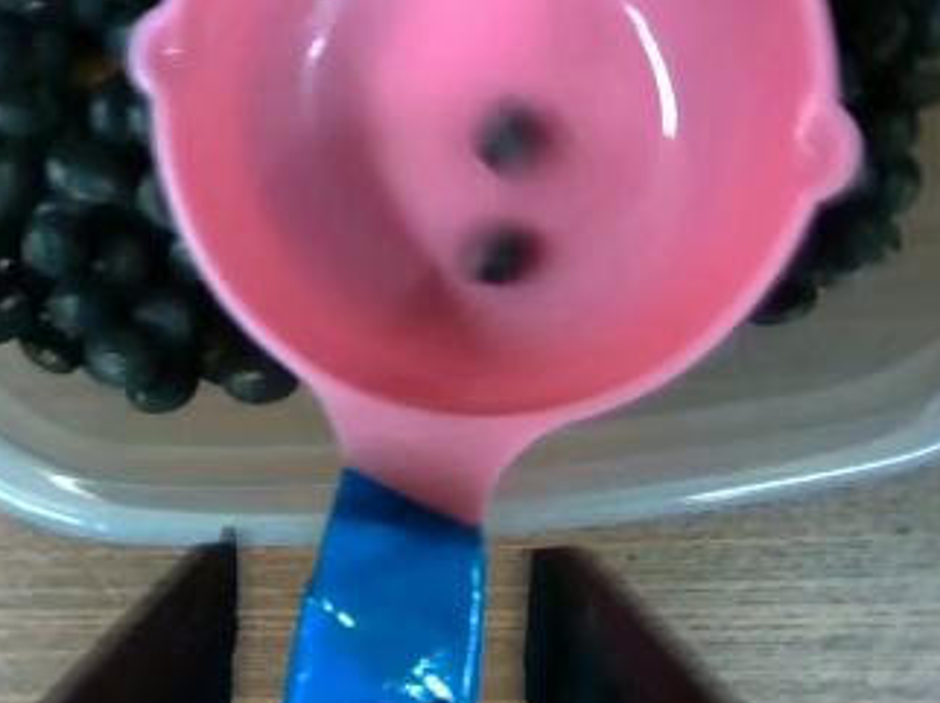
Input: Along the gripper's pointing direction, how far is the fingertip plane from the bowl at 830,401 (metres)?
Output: about 0.027 m
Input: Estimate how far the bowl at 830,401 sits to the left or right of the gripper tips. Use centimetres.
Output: right by 5.4 cm
